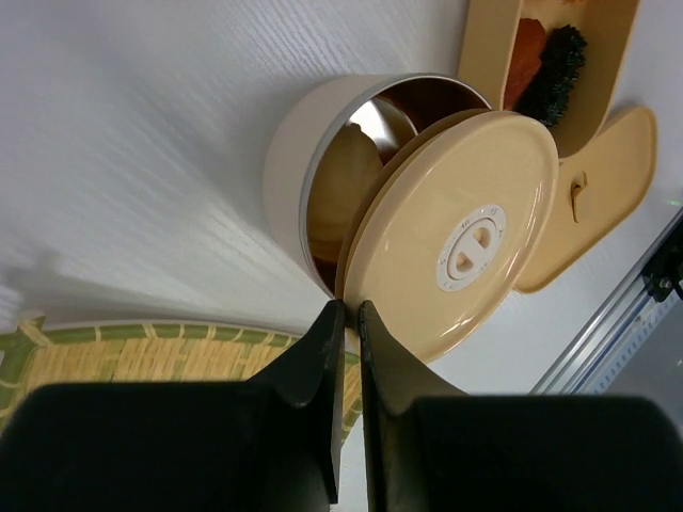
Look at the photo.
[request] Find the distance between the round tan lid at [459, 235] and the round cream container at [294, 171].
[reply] 73 millimetres
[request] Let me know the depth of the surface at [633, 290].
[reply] 468 millimetres
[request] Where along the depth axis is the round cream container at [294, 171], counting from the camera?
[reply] 177 millimetres
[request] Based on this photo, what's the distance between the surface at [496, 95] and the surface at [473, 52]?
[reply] 33 millimetres
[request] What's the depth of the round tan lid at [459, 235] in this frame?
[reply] 164 millimetres
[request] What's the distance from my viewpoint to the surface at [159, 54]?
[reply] 176 millimetres
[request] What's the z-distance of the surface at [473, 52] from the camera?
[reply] 233 millimetres
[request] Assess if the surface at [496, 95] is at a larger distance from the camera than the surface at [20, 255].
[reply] Yes
